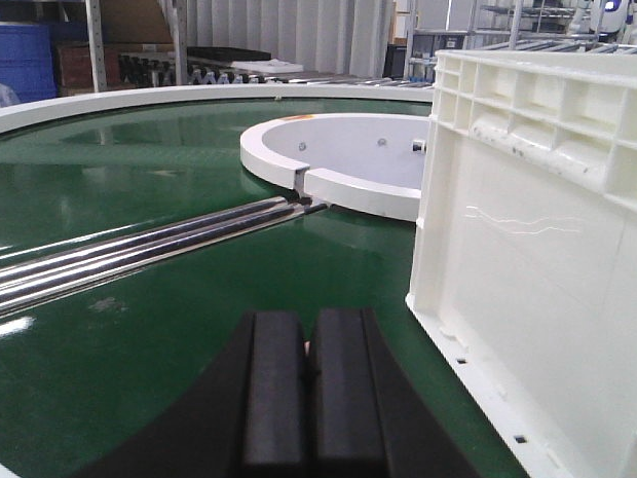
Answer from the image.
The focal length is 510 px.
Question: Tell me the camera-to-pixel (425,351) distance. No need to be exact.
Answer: approx. 41 centimeters

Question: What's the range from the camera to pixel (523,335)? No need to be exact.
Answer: approx. 33 centimeters

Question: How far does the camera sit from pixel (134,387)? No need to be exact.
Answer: approx. 36 centimeters

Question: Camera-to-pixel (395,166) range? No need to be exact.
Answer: approx. 119 centimeters

